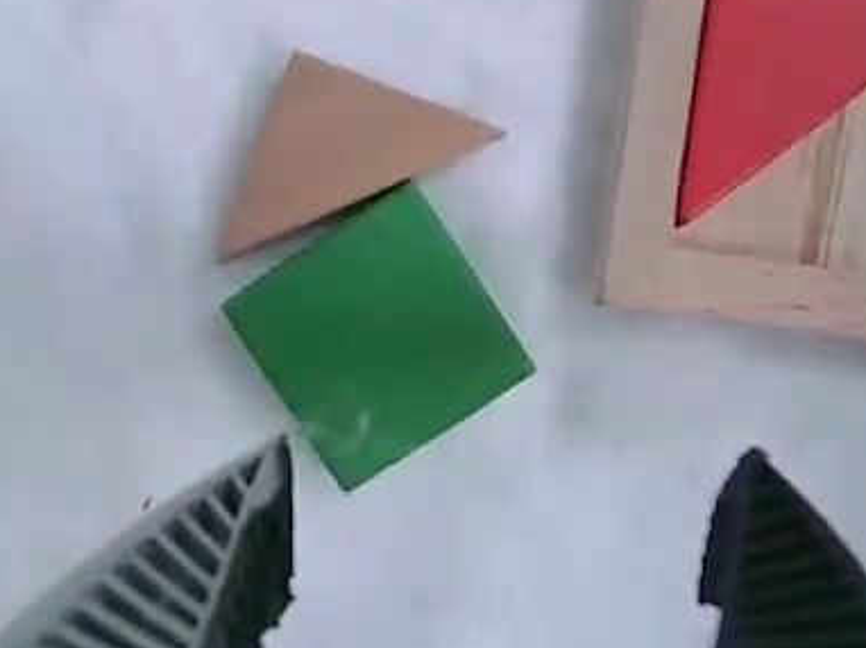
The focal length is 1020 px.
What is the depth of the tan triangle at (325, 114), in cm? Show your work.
Real size ≈ 2.3 cm
Opposite edges: (299, 53), (362, 201)
Size in the image = √((362 − 299)² + (201 − 53)²) = 161 px
Depth = focal length × real size / size in the image = 1020 × 2.3 / 161 = 14.6 cm
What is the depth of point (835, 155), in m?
0.155
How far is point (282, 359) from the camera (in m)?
0.153
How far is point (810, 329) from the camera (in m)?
0.149
